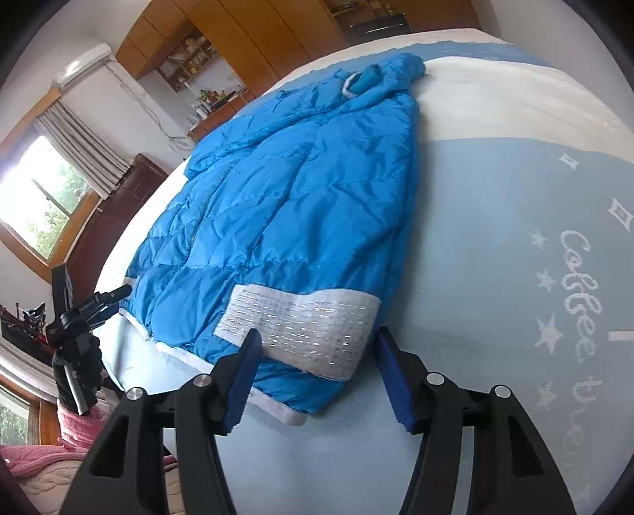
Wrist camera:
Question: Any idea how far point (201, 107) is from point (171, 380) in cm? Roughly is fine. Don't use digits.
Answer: three hundred twenty-three centimetres

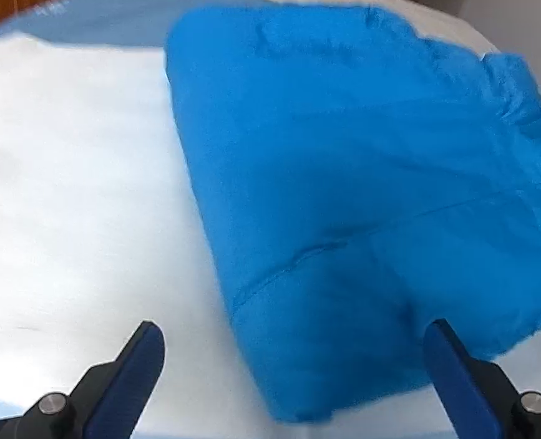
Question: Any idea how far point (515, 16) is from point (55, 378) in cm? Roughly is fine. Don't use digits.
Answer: one hundred ninety-five centimetres

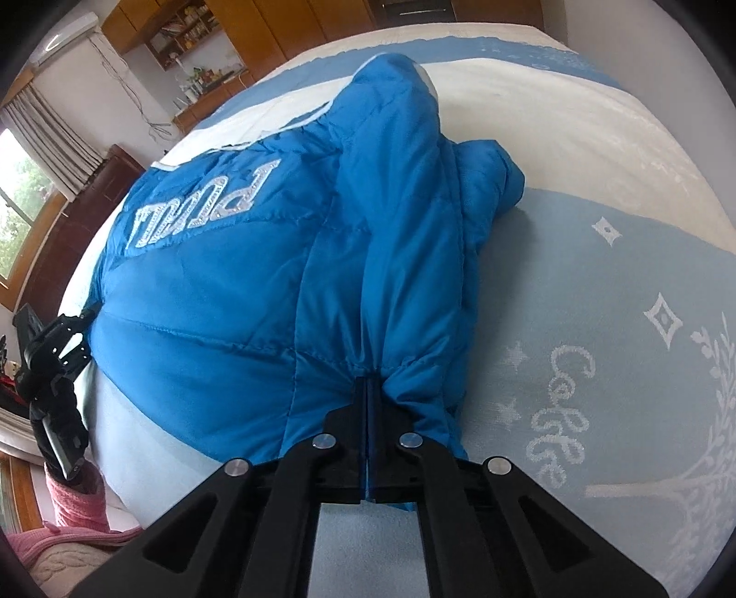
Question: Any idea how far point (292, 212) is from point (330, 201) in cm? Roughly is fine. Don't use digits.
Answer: two centimetres

